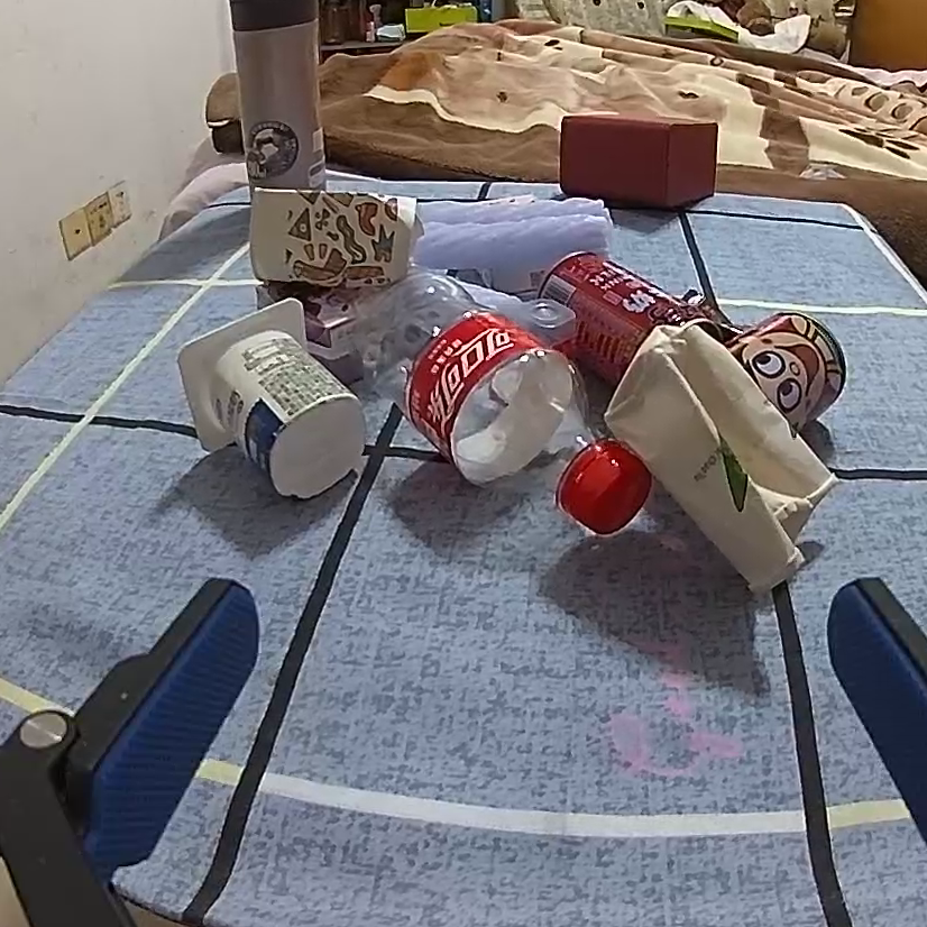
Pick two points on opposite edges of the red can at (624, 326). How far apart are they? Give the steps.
Physical size ~ 4.9 cm
Opposite edges: (599, 376), (648, 282)
Size in the image = sqrt((648 - 599)**2 + (376 - 282)**2) = 106 px
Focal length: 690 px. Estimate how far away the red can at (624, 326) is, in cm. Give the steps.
Distance from the camera = focal length * physical size / size in the image = 690 * 4.9 / 106 = 31.9 cm
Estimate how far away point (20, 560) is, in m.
0.218
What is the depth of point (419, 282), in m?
0.337
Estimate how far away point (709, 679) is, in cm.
19.8
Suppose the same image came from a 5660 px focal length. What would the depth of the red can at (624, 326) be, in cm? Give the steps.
Distance from the camera = focal length * physical size / size in the image = 5660 * 4.9 / 106 = 261.6 cm
